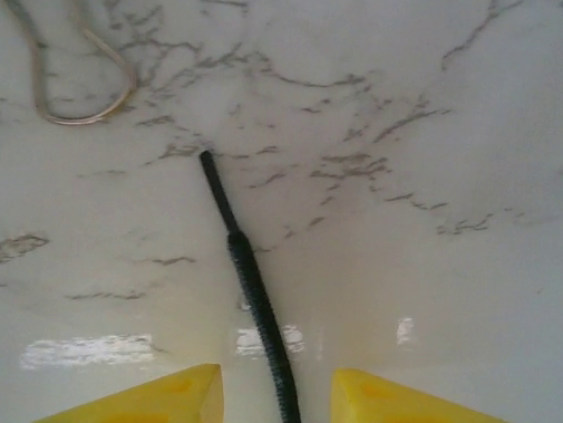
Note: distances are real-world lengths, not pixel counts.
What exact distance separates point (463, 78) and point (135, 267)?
0.245 ft

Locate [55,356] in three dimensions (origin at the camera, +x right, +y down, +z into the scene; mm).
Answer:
(-52, 33, 99)

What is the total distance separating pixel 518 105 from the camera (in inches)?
3.28

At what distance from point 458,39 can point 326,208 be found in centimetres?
3.9

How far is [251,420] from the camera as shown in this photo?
104 millimetres

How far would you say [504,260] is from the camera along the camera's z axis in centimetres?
9.3

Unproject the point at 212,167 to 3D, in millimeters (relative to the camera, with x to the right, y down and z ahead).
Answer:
(-13, -8, 85)

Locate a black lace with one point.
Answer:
[248,271]

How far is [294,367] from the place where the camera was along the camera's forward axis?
100 mm

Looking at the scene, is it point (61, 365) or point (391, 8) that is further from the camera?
point (61, 365)

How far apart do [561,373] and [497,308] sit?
25mm

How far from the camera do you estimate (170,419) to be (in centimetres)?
6.8

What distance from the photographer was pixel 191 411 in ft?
0.23

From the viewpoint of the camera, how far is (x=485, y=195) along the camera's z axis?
88 mm

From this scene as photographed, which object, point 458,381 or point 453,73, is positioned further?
point 458,381

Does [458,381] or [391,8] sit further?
[458,381]

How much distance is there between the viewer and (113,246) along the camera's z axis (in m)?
0.09

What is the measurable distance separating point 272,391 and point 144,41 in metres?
0.08
